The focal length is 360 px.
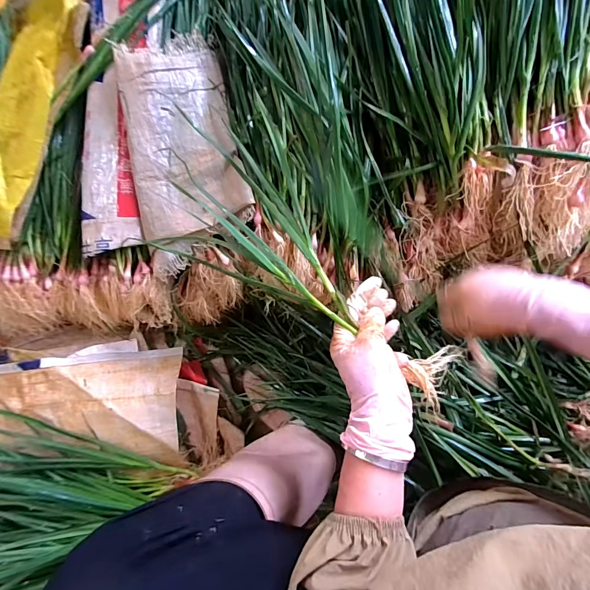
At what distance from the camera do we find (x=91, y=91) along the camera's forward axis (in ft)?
1.961

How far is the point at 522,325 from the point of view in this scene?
36.1 cm

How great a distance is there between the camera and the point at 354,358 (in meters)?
0.347

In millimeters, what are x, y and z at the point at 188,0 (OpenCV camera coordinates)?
(-182, -502, 618)

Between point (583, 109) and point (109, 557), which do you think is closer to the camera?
point (109, 557)

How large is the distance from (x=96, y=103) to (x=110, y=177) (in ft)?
0.435

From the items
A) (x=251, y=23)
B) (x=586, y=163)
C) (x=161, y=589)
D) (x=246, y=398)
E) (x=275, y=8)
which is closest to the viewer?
(x=161, y=589)

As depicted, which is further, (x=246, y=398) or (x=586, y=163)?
(x=246, y=398)

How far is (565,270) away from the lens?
21.88 inches

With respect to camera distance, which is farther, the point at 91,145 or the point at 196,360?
the point at 196,360

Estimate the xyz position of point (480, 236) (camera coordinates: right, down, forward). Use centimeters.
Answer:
(26.0, -8.1, 50.9)

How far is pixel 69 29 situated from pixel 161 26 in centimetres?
17.3

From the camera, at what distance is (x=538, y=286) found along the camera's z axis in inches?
13.96

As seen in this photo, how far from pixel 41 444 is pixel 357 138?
777 mm

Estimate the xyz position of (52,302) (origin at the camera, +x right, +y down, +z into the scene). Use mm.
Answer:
(-459, 14, 688)

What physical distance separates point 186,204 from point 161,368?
313 mm

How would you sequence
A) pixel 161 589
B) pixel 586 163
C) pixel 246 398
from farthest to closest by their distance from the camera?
pixel 246 398
pixel 586 163
pixel 161 589

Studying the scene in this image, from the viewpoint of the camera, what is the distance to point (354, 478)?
0.317 metres

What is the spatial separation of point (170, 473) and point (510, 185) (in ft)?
2.347

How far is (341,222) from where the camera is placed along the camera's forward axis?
20.33 inches

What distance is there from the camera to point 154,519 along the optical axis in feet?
1.058

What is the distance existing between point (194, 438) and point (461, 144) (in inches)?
26.18

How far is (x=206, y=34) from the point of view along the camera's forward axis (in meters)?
0.597
